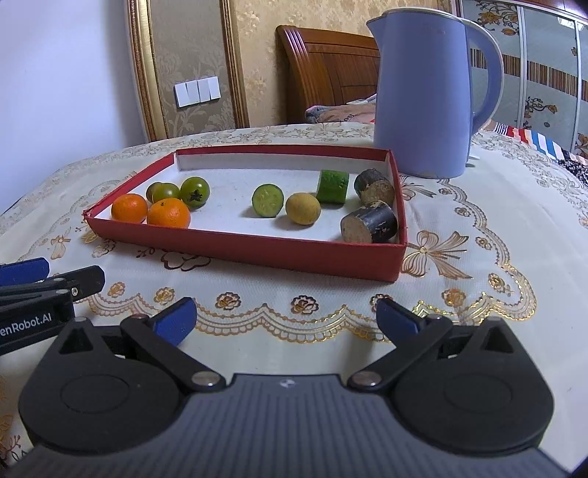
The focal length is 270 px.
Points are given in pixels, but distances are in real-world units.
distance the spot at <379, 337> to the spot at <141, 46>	102.0 centimeters.
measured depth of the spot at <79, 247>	25.7 centimeters.
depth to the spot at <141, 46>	66.3 centimeters.
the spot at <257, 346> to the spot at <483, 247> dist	20.7 centimeters.
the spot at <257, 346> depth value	15.4 centimeters.
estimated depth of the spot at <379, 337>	15.1 centimeters.
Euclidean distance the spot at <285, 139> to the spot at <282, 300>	38.0 centimeters.
